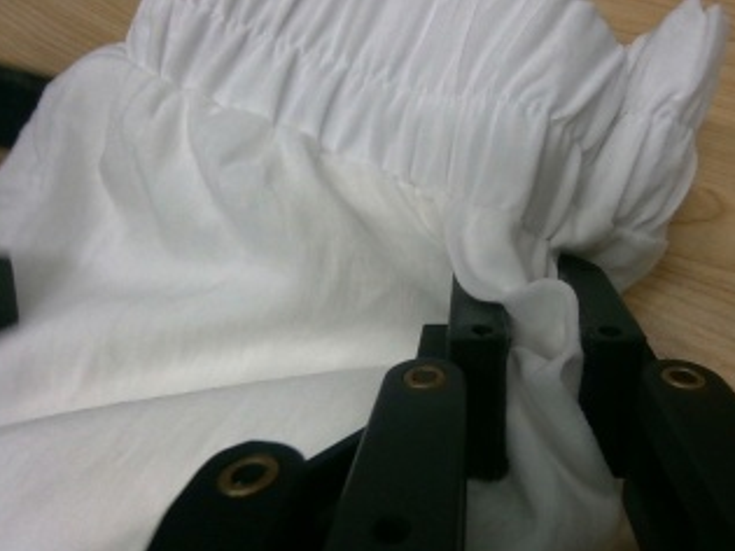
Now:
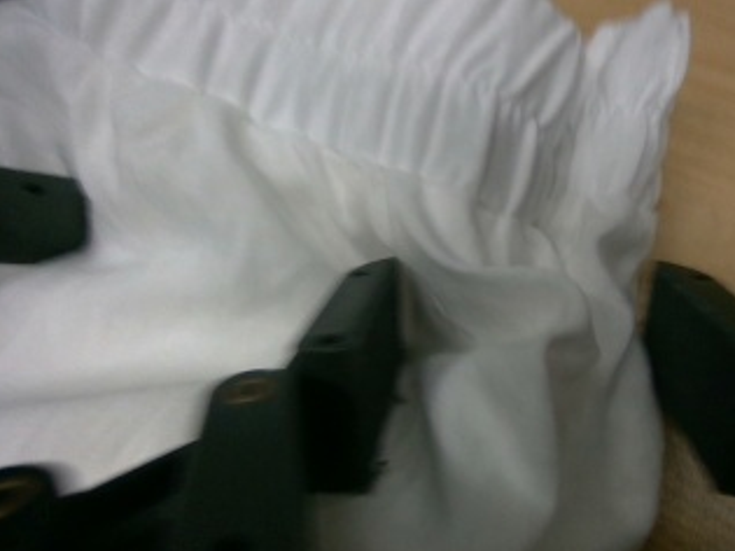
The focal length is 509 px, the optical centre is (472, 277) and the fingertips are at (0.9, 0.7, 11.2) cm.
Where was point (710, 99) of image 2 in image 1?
out of view
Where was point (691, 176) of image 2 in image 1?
out of view
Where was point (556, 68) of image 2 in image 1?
[606, 90]
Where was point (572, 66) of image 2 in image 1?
[620, 85]
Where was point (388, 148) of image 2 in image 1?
[452, 178]
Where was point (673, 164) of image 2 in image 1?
out of view
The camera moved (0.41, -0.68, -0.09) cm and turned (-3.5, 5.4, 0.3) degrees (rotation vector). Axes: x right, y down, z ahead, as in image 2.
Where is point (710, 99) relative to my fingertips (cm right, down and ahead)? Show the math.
In image 1: out of view, so can't triangulate
Depth ≈ 13.8 cm
Right of the camera = (x − centre x) × depth ÷ focal length = (710 − 472) × 13.8 ÷ 509 = 6.5 cm
Down from the camera = (y − centre y) × depth ÷ focal length = (99 − 277) × 13.8 ÷ 509 = -4.8 cm
From the fingertips = (right, down, depth) − fingertips = (6.5, -4.8, 13.8) − (0.9, 0.7, 11.2) = (5.6, -5.5, 2.6) cm
Between the fingers? no
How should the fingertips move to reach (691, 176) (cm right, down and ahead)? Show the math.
In image 1: out of view, so can't triangulate
Depth ≈ 13.2 cm
Right of the camera = (x − centre x) × depth ÷ focal length = (691 − 472) × 13.2 ÷ 509 = 5.7 cm
Down from the camera = (y − centre y) × depth ÷ focal length = (176 − 277) × 13.2 ÷ 509 = -2.6 cm
From the fingertips = (right, down, depth) − fingertips = (5.7, -2.6, 13.2) − (0.9, 0.7, 11.2) = (4.8, -3.3, 2.0) cm
Between the fingers? no
